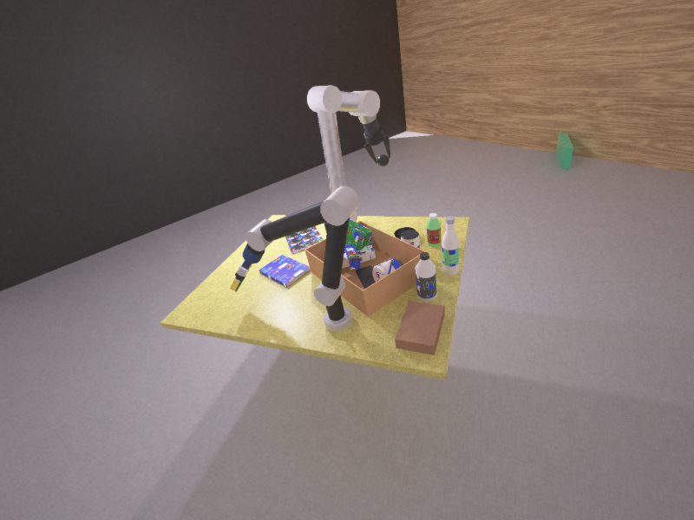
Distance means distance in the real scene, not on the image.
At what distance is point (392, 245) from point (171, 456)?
1.555 metres

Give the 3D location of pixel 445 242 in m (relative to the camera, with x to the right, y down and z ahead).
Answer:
(0.359, -0.065, 1.236)

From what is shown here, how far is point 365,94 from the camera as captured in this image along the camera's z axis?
4.338ft

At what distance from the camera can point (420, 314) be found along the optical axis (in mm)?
1106

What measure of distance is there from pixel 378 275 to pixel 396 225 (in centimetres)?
48.7

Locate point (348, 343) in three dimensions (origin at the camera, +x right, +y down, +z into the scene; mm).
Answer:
(4, 275, 1113)

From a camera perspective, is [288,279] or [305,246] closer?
[288,279]

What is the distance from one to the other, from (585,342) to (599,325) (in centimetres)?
17.3

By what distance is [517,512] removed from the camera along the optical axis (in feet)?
4.245

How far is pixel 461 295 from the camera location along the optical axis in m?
2.308

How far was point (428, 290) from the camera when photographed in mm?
1177

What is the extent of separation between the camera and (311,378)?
197.3 centimetres

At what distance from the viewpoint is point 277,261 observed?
1.579 meters

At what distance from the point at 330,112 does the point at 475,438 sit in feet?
5.053

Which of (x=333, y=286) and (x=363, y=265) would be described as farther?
(x=363, y=265)

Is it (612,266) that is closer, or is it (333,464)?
(333,464)

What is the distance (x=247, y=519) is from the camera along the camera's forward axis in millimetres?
1438
